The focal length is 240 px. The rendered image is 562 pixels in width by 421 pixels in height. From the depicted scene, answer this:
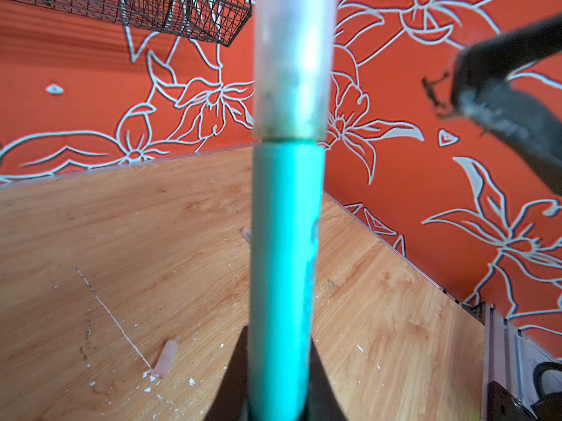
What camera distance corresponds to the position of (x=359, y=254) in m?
0.55

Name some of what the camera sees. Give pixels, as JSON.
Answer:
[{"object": "green pen", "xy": [284, 255]}]

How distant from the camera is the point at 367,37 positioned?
0.59 metres

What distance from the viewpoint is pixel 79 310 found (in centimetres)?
28.3

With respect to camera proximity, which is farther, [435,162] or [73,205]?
[435,162]

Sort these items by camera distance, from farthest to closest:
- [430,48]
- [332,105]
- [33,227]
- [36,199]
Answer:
[332,105] → [430,48] → [36,199] → [33,227]

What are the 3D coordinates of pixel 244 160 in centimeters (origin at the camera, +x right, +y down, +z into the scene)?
(-10.3, -13.4, 66.4)

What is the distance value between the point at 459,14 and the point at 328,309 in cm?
60.0

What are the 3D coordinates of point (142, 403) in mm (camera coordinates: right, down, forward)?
(-148, 191, 250)

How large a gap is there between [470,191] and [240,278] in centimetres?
54.1

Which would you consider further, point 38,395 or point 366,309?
point 366,309

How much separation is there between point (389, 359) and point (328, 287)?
5.33 inches

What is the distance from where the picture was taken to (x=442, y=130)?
553 mm

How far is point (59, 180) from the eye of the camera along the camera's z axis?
39.7 centimetres

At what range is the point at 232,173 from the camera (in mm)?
598

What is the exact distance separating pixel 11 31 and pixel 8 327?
34.8 cm

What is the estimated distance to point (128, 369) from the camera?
0.866 ft

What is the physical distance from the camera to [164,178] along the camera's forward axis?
497mm
